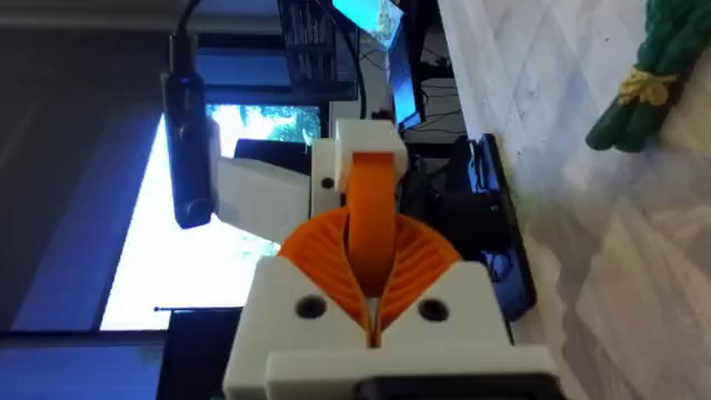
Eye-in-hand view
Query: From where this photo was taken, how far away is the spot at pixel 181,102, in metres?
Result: 0.266
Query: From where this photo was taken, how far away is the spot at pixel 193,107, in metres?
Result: 0.270
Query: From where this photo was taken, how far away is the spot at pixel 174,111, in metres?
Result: 0.267
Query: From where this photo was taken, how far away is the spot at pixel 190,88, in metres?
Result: 0.268
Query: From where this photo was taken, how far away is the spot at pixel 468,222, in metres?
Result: 0.403
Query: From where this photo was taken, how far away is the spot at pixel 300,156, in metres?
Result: 0.325
